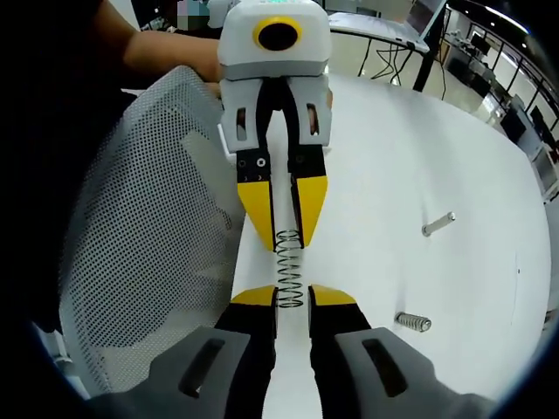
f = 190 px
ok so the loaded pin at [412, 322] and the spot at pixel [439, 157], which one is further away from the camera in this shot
The spot at pixel [439, 157]
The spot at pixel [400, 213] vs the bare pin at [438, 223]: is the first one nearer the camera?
No
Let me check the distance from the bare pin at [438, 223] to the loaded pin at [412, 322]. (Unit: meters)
0.117 meters
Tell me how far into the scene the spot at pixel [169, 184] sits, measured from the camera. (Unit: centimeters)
17.8 centimeters
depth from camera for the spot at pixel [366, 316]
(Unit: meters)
0.165 meters
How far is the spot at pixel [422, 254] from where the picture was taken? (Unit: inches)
7.3 inches
